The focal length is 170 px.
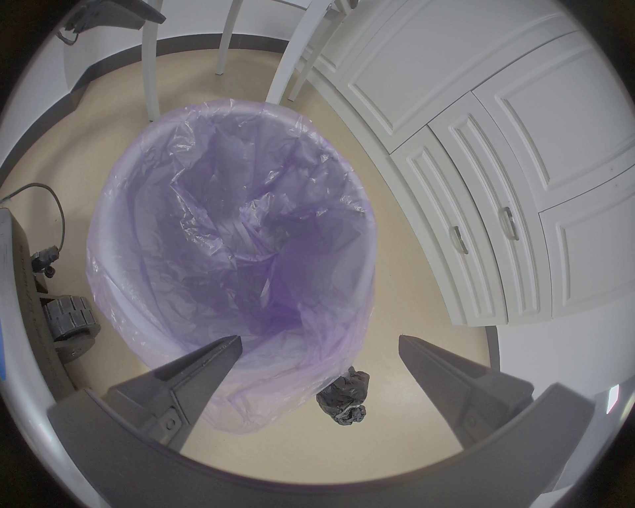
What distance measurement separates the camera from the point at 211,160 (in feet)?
0.531

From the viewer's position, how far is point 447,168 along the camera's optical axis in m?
0.433

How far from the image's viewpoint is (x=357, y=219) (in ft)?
0.519

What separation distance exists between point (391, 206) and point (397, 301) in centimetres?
34.9

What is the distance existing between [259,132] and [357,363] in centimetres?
48.7

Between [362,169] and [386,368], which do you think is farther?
[362,169]

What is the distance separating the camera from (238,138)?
0.150 metres

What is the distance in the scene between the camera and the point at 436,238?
22.51 inches

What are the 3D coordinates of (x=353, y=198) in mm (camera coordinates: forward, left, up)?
(162, -35, 55)

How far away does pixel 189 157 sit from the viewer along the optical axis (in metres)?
0.143

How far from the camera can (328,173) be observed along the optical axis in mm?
168

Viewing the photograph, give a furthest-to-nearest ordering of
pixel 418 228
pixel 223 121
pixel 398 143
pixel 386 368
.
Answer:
pixel 418 228 > pixel 398 143 > pixel 386 368 > pixel 223 121

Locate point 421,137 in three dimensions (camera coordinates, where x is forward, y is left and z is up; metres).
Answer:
(0.447, -0.344, 0.386)

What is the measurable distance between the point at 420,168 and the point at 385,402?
2.475 ft

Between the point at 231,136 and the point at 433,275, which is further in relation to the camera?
the point at 433,275

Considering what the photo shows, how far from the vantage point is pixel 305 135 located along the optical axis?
0.151m

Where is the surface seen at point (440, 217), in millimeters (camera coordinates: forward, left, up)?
(523, -438, 131)

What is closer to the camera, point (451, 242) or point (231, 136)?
point (231, 136)

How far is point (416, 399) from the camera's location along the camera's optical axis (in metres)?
0.441

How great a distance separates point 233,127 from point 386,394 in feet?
2.149

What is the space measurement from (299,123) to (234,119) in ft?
0.217

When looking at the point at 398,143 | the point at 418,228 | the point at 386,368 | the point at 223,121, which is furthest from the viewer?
the point at 418,228

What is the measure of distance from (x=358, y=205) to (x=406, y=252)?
1.671 ft
